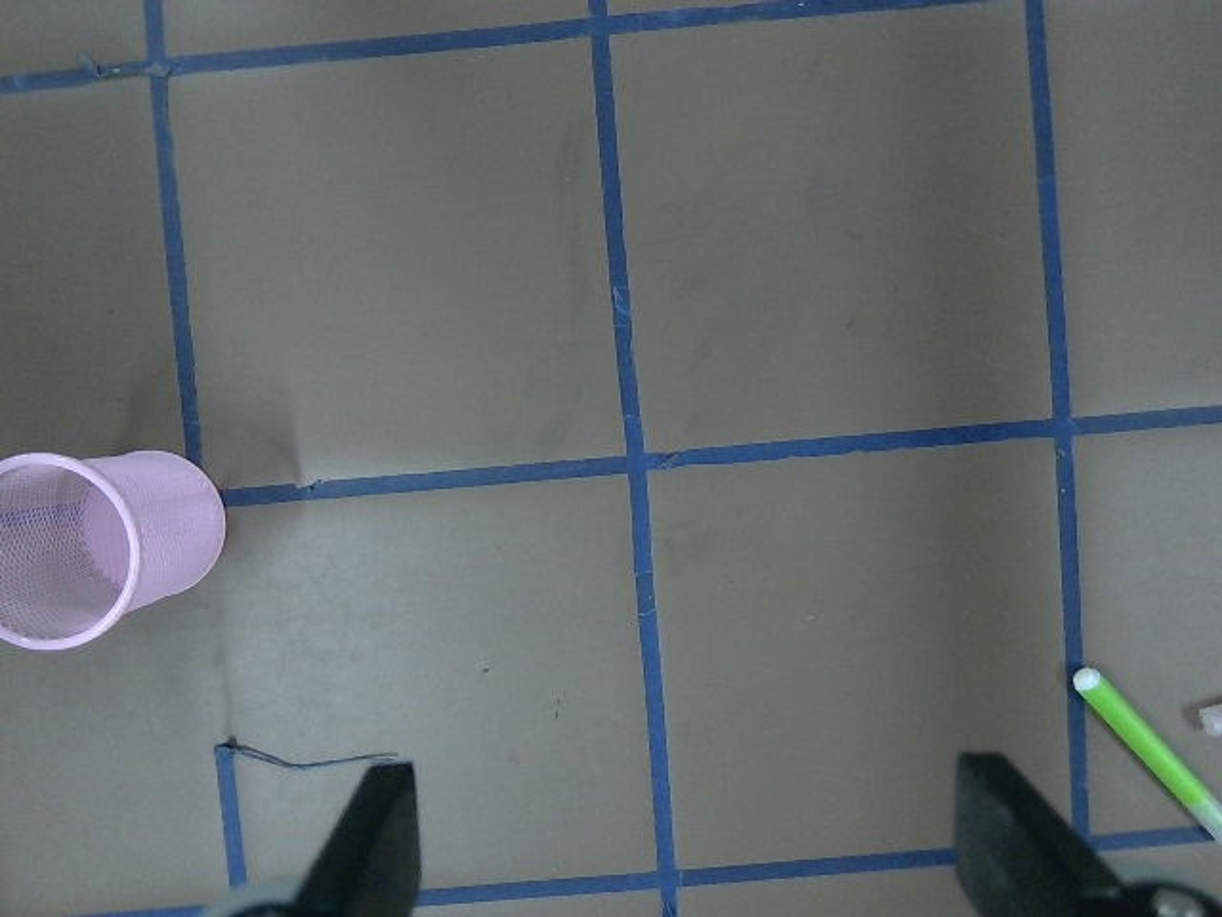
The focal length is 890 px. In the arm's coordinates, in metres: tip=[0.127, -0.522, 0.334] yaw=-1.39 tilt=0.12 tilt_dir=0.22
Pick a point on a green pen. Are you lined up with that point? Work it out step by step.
Green pen: at (1093, 686)
Where the gripper would land: (642, 566)
Gap right in the image: about 0.248 m
Gap up in the image: about -0.070 m
Image right, in the arm's axes = (cos(yaw), sin(yaw)) = (cos(-1.39), sin(-1.39)) = (0.180, -0.984)
Image up, in the arm's axes = (-sin(yaw), cos(yaw)) = (0.984, 0.180)
Move = gap right * image right + gap up * image up = 0.248 * (0.180, -0.984) + (-0.070) * (0.984, 0.180) = (-0.024, -0.257) m
Target = tip + move = (0.127, -0.522) + (-0.024, -0.257) = (0.103, -0.779) m
Length of the move = sqrt((-0.024)^2 + (-0.257)^2) = 0.258 m
Lined up (within 0.02 m)? 0.258 >= 0.02, so no
